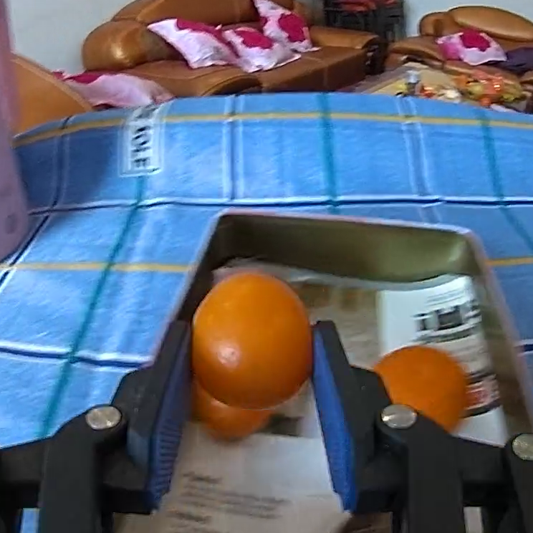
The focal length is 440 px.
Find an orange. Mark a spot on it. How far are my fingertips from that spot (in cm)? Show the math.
Where the fingertips would meet: pixel (249, 338), depth: about 13.1 cm
Orange: pixel (249, 327), depth: about 10.9 cm
Ahead = object depth - fingertip depth = 10.9 - 13.1 = -2.2 cm
Right of the fingertips: about 0.0 cm
Down from the fingertips: about -0.9 cm
Straight-line distance = sqrt(ahead^2 + right^2 + down^2) = sqrt((-2.2)^2 + 0.0^2 + (-0.9)^2) = 2.4 cm
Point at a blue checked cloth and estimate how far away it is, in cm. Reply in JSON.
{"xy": [98, 265], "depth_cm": 28.0}
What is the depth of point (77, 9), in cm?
212.0
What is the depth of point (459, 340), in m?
0.21
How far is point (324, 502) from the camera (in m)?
0.15
